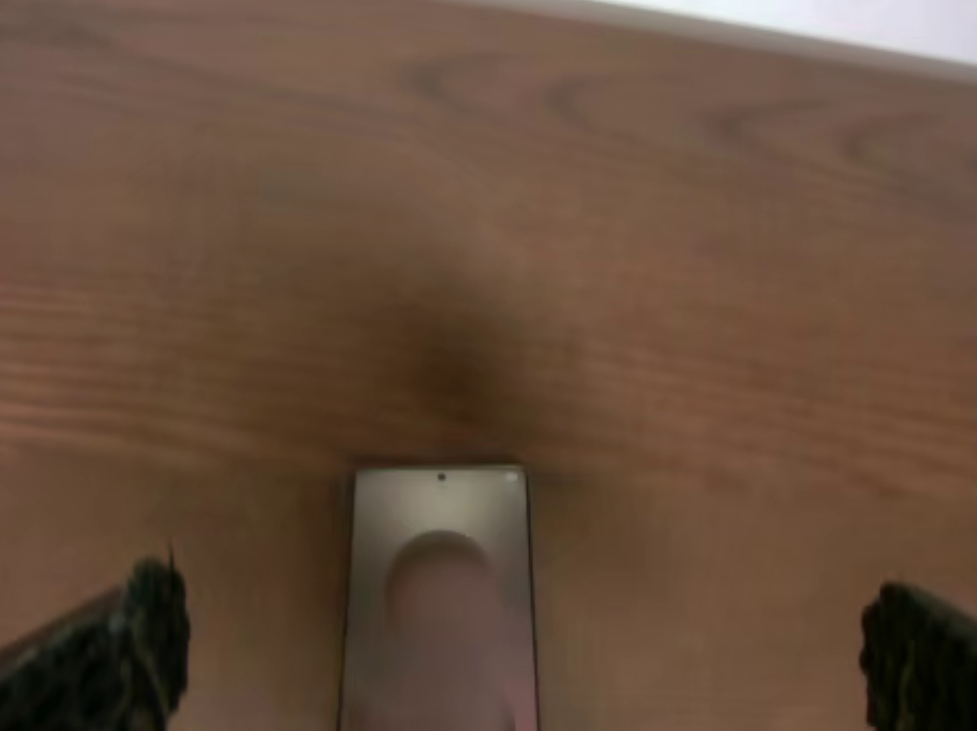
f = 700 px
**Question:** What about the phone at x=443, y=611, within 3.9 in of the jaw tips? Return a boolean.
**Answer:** False

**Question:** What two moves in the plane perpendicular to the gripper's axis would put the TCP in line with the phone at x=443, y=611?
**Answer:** Left by 1.6 in, then down by 5.6 in

